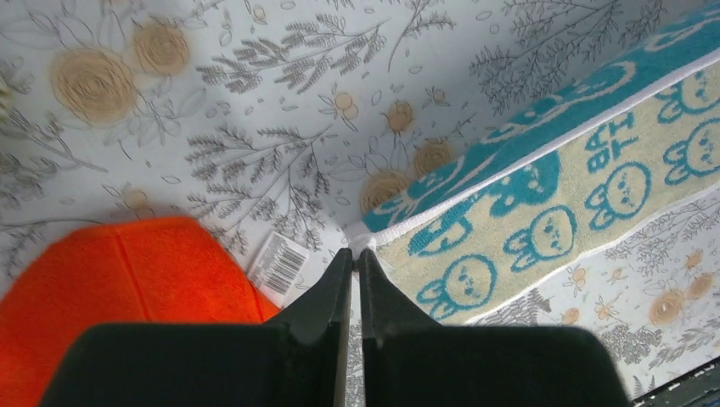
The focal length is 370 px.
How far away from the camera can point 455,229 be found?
269 millimetres

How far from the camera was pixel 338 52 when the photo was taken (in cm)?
21.9

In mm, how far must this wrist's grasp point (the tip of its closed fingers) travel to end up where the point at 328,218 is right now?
103

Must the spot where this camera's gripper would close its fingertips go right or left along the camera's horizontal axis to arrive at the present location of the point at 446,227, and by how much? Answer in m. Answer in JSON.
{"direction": "right", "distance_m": 0.064}

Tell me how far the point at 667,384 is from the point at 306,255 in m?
0.45

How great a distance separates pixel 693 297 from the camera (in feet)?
1.23

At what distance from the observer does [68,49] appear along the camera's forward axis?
0.19 metres

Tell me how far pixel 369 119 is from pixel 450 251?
0.382 feet

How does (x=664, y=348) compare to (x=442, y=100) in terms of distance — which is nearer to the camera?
(x=442, y=100)

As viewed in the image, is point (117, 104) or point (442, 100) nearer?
point (117, 104)

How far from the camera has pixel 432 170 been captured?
0.25m

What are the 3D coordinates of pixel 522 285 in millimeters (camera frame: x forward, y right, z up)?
(303, 134, -66)

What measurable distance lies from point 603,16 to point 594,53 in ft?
0.08

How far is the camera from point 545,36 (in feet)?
0.81

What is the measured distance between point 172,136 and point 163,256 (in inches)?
2.84

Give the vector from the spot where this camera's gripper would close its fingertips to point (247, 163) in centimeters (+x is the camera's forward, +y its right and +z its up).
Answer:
(7.6, -6.8, 4.7)

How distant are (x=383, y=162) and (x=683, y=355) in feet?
1.39

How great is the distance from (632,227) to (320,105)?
11.32 inches

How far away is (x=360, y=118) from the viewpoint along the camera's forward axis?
0.23 metres

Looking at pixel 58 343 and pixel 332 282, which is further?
pixel 58 343

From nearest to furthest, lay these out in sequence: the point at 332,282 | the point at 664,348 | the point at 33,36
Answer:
the point at 332,282
the point at 33,36
the point at 664,348

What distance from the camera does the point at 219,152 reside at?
21.9 cm

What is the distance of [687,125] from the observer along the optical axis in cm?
29.1

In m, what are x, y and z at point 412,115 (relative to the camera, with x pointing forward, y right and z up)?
(0.242, 0.034, 0.060)

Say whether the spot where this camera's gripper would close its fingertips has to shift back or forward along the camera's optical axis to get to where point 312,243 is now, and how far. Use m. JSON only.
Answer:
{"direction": "forward", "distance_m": 0.103}

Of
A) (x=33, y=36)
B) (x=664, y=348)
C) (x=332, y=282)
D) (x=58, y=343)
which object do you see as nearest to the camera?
(x=332, y=282)

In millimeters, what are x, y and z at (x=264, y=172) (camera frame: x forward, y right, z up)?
(230, -61, 22)
